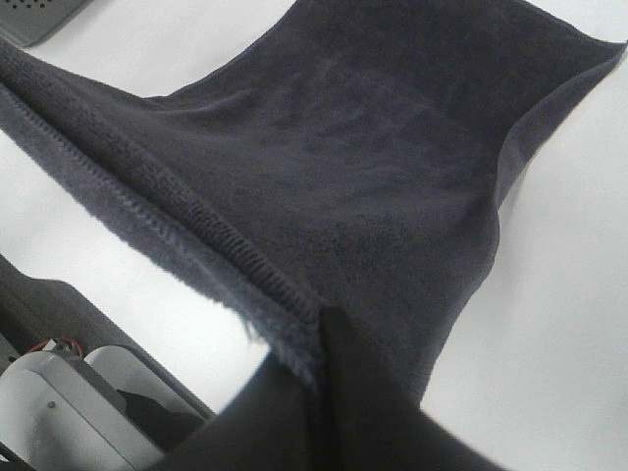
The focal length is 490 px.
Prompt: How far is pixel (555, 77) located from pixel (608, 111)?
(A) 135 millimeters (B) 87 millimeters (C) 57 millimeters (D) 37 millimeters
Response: C

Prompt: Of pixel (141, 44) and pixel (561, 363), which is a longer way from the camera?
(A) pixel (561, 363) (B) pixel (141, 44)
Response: B

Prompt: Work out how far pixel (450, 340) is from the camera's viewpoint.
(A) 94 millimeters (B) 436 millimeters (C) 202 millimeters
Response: B

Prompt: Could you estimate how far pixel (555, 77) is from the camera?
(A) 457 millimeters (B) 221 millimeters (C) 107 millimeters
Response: A

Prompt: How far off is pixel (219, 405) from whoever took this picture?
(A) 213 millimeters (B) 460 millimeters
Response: B

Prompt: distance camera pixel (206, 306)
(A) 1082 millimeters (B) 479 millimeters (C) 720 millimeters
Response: B

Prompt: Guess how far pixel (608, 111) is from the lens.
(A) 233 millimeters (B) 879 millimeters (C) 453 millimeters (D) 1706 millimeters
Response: C

